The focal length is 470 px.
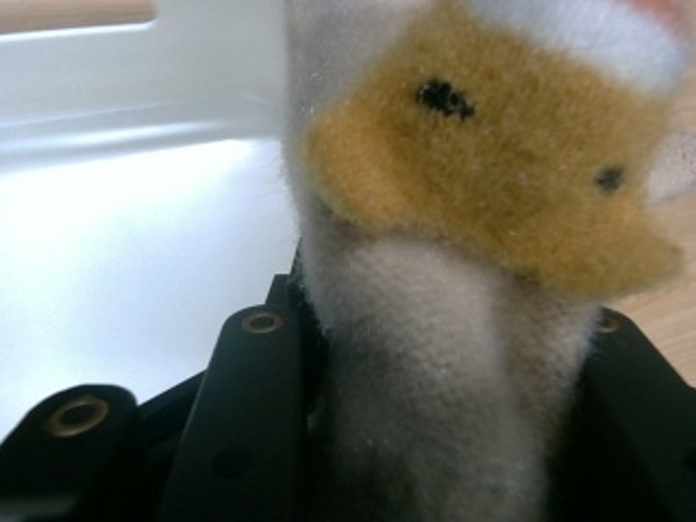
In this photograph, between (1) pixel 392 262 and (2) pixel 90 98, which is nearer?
(1) pixel 392 262

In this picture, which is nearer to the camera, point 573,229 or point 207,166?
point 573,229

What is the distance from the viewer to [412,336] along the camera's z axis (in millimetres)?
66

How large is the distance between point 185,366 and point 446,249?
19.6 cm

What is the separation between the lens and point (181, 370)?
0.23 metres

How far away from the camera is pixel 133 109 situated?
24.0 cm

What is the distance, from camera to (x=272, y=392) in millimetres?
63

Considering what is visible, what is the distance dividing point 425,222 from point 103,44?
0.23m

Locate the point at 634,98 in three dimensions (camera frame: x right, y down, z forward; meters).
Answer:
(0.038, -0.022, 0.061)

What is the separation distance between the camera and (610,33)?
0.198 ft

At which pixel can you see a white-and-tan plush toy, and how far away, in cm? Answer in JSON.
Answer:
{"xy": [496, 185], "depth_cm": 6.5}

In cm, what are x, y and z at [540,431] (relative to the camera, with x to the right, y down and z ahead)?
(2.7, 2.4, 6.6)

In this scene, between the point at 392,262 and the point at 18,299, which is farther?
the point at 18,299

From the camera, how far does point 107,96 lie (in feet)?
0.78

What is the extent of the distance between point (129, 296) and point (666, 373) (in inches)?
8.86

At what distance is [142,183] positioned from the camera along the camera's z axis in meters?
0.24

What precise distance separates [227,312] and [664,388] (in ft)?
0.68

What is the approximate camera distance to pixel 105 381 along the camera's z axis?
22.5cm
